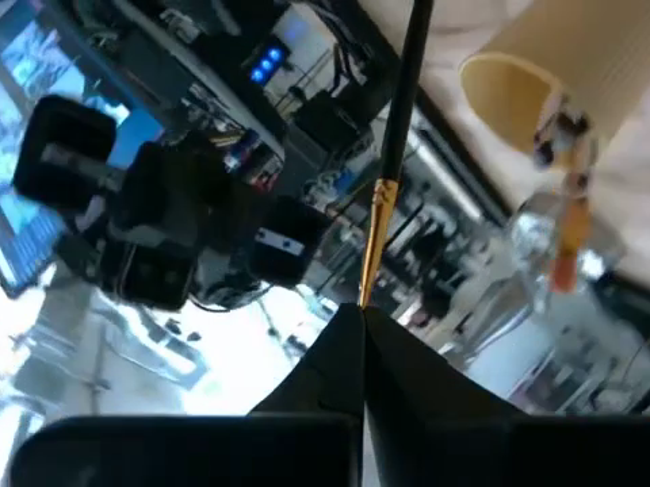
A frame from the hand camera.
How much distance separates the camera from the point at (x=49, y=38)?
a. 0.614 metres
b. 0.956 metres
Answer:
b
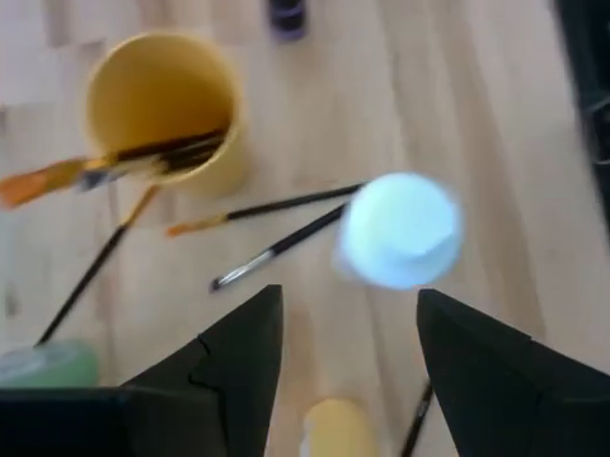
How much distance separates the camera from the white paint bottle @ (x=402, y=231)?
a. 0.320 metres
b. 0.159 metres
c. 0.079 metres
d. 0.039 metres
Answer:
b
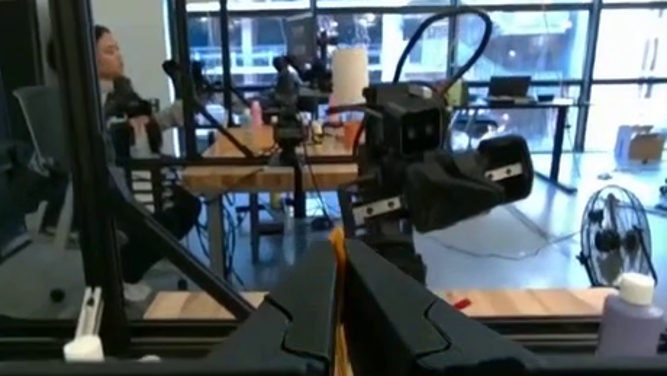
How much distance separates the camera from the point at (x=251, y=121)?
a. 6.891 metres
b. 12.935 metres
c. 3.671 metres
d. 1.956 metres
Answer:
d
